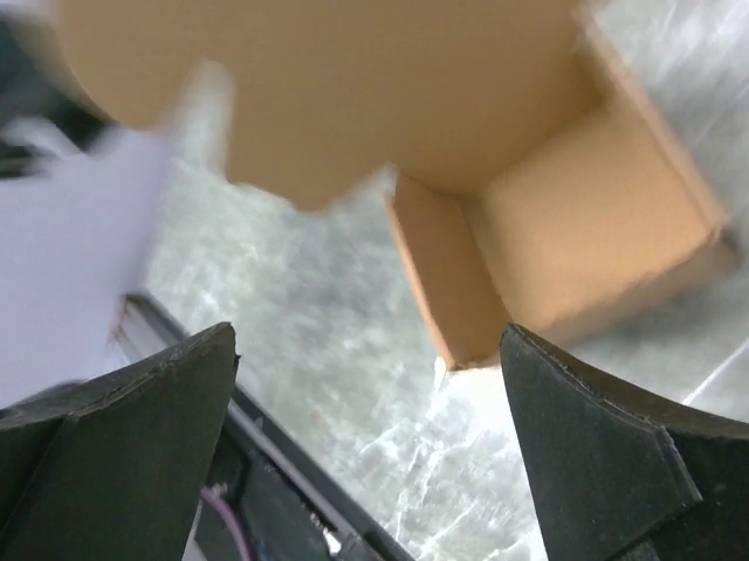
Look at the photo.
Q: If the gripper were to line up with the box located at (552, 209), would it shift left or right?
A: From the hand's current position, the box located at (552, 209) is to the right.
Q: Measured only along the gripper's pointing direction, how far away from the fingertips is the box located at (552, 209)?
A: Only counting the approach direction, the box located at (552, 209) is forward of the fingertip plane by 107 mm.
